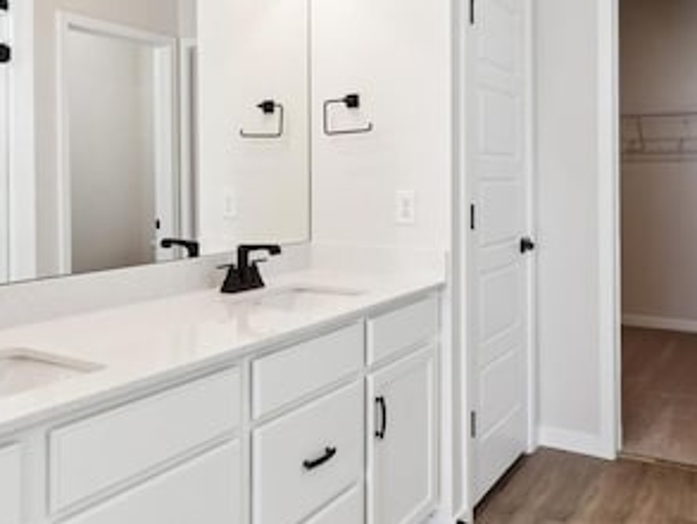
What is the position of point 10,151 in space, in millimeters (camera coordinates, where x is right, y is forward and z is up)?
(-818, 1787, 271)

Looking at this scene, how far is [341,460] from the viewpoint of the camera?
197 centimetres

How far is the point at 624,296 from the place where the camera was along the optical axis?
5.88 meters

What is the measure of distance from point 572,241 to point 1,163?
239 centimetres

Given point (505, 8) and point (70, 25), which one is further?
point (505, 8)

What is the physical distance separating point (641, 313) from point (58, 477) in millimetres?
5380

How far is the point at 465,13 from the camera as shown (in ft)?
8.19

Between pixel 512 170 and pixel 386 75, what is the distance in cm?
80

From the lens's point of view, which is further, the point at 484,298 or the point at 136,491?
the point at 484,298

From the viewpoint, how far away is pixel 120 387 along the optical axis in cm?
128

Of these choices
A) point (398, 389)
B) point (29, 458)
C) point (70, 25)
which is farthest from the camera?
point (398, 389)

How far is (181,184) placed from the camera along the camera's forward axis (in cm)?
230

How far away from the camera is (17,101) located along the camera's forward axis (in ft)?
5.89

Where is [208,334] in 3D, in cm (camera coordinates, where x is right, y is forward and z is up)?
(-31, 166, -16)

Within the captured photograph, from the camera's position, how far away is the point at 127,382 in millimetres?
1302

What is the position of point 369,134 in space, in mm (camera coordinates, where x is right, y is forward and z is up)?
(77, 2617, 459)

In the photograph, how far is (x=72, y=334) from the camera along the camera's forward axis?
170cm

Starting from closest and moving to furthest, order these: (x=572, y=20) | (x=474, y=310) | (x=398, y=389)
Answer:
(x=398, y=389)
(x=474, y=310)
(x=572, y=20)

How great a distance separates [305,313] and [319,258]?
2.91ft

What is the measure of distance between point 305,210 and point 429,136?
0.57 meters

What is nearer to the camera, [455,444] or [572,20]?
[455,444]

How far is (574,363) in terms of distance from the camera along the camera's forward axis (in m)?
3.34

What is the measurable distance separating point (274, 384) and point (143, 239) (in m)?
0.72
